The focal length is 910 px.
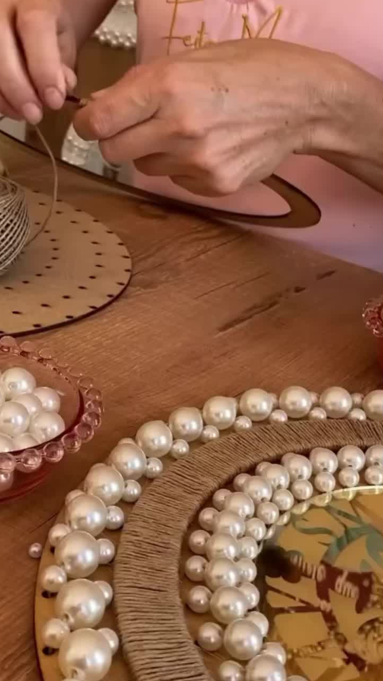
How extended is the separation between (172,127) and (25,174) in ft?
0.89

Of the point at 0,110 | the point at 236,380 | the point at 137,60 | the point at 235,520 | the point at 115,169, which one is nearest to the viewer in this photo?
the point at 235,520

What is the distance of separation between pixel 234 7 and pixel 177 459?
1.53 ft

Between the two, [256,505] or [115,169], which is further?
[115,169]

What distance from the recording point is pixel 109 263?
23.8 inches

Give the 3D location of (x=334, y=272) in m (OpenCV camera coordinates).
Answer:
(0.10, -0.05, 0.66)

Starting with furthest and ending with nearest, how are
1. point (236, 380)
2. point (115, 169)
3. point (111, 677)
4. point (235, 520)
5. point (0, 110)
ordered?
point (115, 169)
point (0, 110)
point (236, 380)
point (235, 520)
point (111, 677)

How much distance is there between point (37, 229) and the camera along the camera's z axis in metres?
0.64

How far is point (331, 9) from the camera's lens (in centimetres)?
70

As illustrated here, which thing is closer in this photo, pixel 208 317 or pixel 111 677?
pixel 111 677

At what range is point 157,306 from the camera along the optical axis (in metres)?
0.57

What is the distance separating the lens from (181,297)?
585 millimetres

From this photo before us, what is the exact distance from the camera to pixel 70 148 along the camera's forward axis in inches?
48.5

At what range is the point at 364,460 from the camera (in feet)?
1.35

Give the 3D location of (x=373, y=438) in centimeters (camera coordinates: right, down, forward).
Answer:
(9, 5, 43)

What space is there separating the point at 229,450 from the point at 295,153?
280mm

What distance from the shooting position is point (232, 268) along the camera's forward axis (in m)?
0.65

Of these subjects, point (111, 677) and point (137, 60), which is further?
point (137, 60)

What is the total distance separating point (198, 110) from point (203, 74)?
0.02m

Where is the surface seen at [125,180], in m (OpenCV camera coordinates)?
(-0.07, -0.16, 0.94)

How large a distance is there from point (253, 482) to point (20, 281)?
0.25 m

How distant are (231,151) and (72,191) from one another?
0.78 ft

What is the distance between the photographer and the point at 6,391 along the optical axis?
0.40 metres
